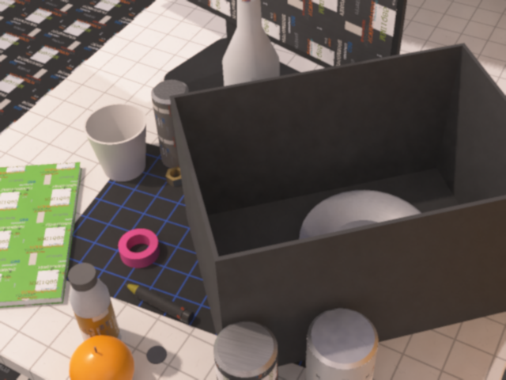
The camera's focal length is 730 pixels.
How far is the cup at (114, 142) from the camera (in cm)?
107.1
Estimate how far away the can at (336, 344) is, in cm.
75.1
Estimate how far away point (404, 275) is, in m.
0.792
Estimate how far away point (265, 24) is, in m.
1.097
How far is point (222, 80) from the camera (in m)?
1.231
